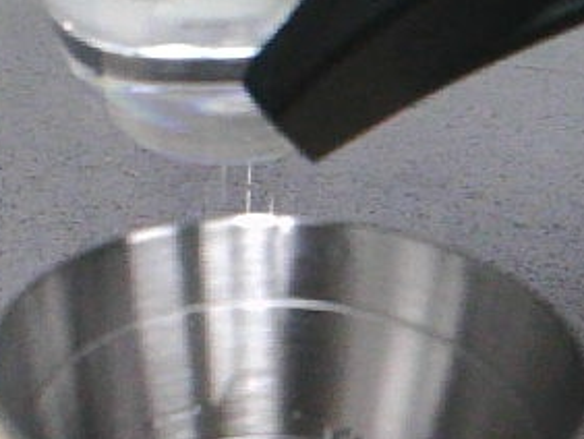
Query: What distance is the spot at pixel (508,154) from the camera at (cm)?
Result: 58.6
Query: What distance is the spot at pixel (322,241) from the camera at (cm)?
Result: 10.1
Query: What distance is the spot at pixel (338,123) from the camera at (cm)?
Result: 10.2
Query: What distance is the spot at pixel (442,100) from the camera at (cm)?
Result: 66.2
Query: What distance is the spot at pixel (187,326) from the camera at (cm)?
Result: 10.1
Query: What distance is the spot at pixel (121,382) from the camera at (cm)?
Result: 9.9
